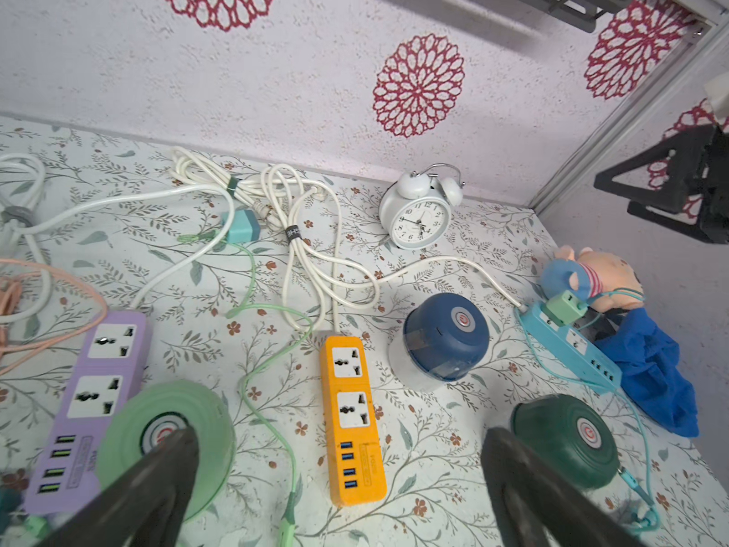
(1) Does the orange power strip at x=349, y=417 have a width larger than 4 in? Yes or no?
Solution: No.
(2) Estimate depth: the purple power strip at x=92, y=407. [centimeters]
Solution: 26.1 cm.
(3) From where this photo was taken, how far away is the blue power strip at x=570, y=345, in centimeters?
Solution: 48.3 cm.
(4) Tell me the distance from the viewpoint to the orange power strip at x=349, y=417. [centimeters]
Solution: 32.0 cm.
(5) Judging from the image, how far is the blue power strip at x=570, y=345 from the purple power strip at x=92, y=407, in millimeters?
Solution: 612 mm.
